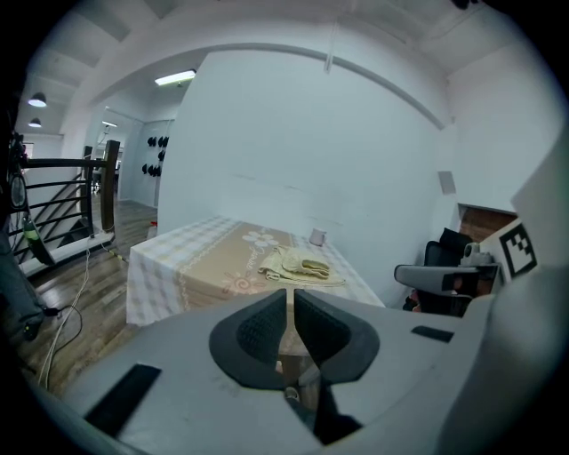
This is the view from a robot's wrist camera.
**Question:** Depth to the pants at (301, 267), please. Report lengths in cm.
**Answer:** The depth is 36.9 centimetres.

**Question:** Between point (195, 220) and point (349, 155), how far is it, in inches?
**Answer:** The distance is about 44.9 inches.

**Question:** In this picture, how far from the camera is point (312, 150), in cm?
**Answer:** Approximately 75.9 centimetres.

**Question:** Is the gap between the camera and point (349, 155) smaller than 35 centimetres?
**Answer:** nope

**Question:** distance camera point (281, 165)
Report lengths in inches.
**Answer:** Close to 30.7 inches.

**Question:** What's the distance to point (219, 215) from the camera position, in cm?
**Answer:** It's about 83.8 centimetres away.

